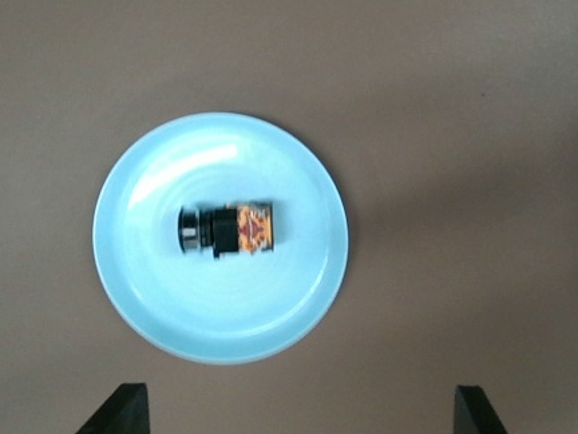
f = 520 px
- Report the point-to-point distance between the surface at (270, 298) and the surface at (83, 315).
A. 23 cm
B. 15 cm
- B.
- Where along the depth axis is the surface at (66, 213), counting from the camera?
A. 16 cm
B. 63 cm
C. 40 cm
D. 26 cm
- C.
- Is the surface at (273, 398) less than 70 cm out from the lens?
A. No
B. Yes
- B.
